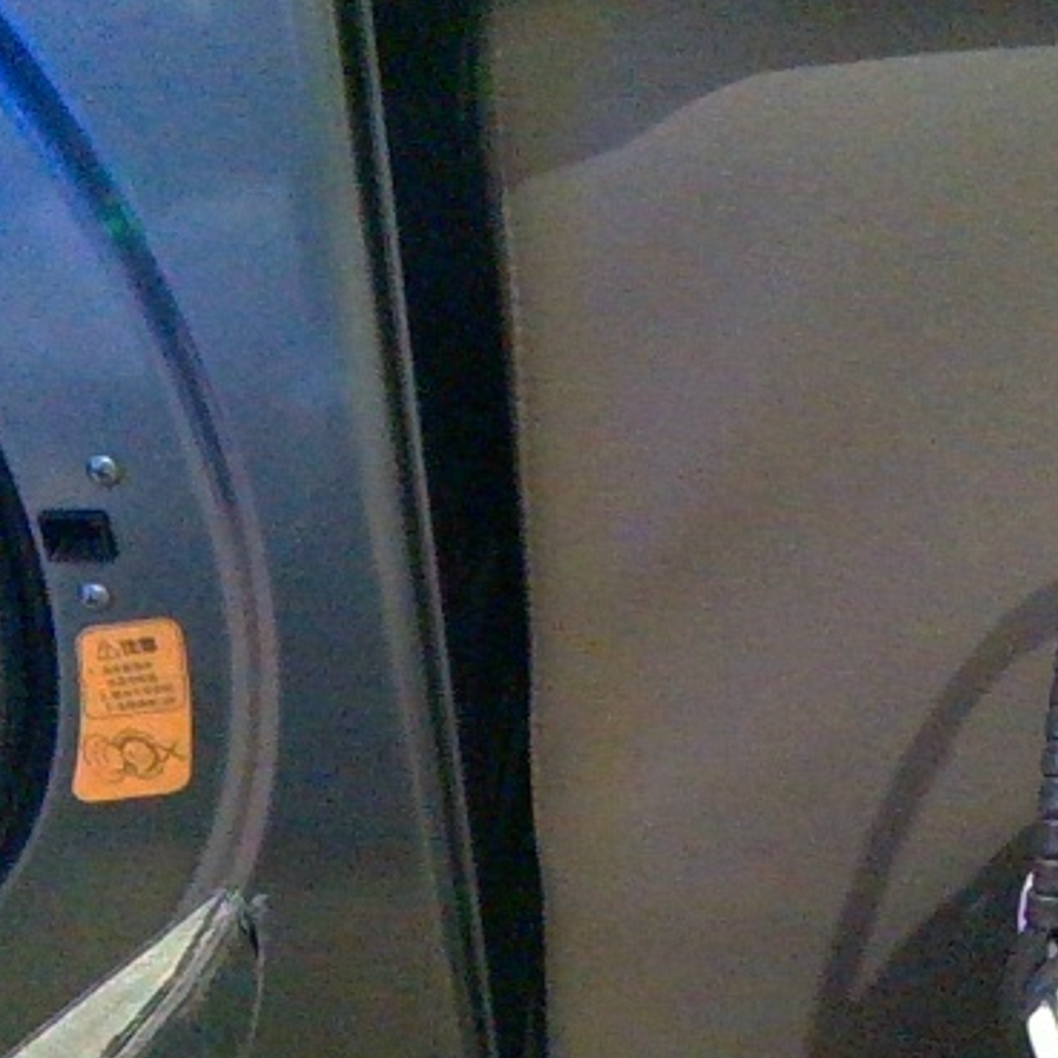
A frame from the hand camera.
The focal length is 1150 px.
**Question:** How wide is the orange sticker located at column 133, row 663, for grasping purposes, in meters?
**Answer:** I'd put it at 0.033 meters.

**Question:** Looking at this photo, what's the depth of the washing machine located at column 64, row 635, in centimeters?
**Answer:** It's 32.4 centimeters away.

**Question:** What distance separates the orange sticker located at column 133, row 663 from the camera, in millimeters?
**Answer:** About 326 millimeters from the camera.

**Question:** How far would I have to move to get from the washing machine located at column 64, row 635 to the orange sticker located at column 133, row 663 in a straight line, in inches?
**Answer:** I'd say 0.8 inches.

